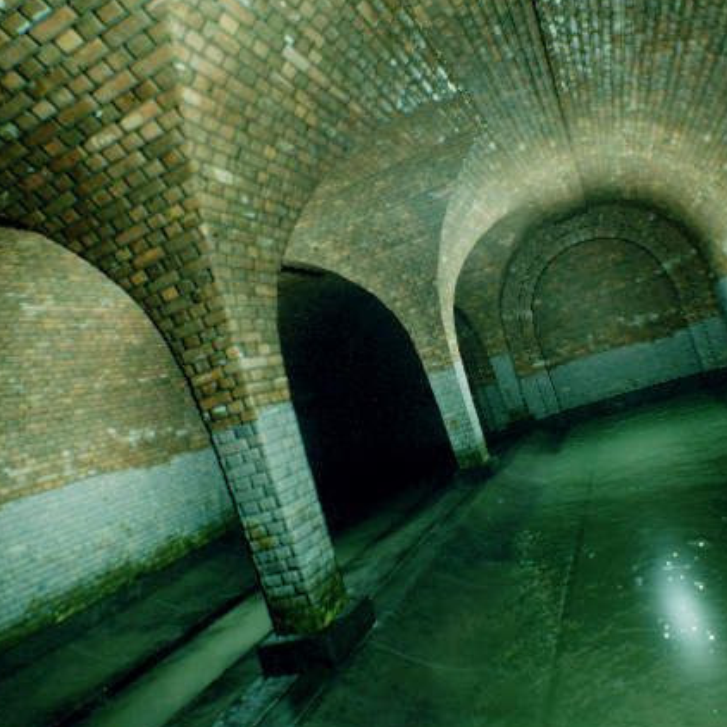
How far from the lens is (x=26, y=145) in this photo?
12.3 feet

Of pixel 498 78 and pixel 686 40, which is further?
pixel 498 78

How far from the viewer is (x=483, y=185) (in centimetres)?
794

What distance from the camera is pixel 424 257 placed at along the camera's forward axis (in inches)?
322

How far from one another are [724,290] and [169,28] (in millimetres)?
10344

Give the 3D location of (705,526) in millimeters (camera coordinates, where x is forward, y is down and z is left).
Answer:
(4995, 1592, -3353)

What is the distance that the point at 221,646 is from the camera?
663cm

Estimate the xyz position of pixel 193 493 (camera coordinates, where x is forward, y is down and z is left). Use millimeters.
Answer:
(10088, 2273, 2877)

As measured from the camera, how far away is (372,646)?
13.2ft

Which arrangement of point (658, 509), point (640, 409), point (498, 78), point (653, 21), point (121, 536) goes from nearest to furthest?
point (653, 21)
point (498, 78)
point (658, 509)
point (121, 536)
point (640, 409)

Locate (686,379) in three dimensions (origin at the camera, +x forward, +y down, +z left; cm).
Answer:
(1145, 36, -722)

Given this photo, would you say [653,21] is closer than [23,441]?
Yes

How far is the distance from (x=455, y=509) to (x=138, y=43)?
594 cm

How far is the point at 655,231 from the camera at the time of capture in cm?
1123

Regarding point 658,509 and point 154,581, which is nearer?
point 658,509

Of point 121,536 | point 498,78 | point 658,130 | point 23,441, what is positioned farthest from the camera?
point 121,536

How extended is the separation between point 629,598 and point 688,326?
29.5 feet

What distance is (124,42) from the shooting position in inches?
126

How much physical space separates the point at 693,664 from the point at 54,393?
816 centimetres

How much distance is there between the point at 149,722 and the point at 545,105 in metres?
7.39

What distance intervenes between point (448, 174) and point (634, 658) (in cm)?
577

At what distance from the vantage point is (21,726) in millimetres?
5960

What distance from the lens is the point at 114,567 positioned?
8.45 m
